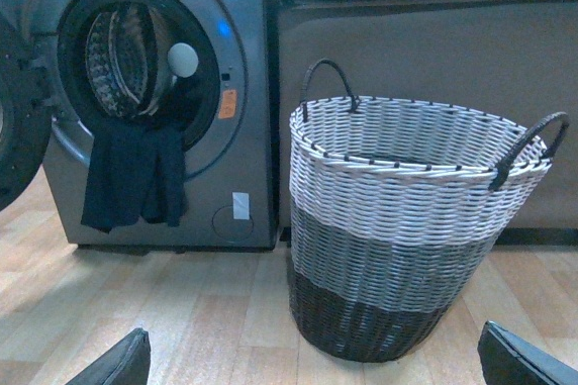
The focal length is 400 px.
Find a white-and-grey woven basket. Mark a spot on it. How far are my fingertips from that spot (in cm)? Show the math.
Where the fingertips would meet: at (302, 335), depth ≈ 10.0 cm
White-and-grey woven basket: at (402, 221), depth ≈ 61.3 cm
Forward = object depth - fingertip depth = 61.3 - 10.0 = 51.3 cm
Right of the fingertips ≈ 19.2 cm
Down from the fingertips ≈ -5.9 cm
Total distance = √(forward² + right² + down²) = √(51.3² + 19.2² + (-5.9)²) = 55.1 cm
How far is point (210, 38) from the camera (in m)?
0.845
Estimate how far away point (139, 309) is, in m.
0.980
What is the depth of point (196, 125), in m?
0.937
